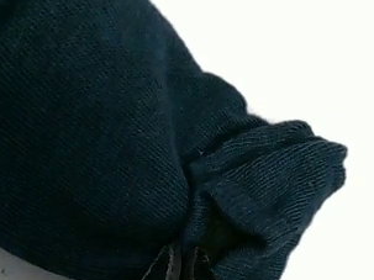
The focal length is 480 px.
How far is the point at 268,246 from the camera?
0.467 feet

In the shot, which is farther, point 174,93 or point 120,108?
point 174,93

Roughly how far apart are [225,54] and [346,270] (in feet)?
0.366

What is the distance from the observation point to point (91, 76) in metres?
0.118

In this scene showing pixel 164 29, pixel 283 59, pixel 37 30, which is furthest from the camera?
pixel 283 59

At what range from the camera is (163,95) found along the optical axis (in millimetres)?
135

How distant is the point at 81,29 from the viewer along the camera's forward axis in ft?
0.383

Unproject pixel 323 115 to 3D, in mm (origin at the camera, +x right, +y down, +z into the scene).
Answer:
(60, -10, 211)

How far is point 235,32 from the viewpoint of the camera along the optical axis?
18.2 cm

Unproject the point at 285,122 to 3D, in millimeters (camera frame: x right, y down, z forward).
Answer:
(32, -5, 158)

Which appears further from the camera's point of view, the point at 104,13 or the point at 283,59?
the point at 283,59

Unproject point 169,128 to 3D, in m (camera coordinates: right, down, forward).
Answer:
(-0.005, -0.003, 0.135)

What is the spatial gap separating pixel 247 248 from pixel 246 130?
37 millimetres

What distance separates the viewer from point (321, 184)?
0.152 metres

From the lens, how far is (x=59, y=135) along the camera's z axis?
11.4 cm

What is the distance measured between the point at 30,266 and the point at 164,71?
64 mm

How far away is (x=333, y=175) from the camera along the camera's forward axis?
0.512 ft

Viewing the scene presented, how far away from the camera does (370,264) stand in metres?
0.223

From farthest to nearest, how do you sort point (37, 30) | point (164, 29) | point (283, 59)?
point (283, 59) > point (164, 29) > point (37, 30)

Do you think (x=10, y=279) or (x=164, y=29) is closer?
(x=10, y=279)

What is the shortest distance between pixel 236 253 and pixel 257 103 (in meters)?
0.066

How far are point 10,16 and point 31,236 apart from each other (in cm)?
5.0

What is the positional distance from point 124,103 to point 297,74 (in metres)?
0.102
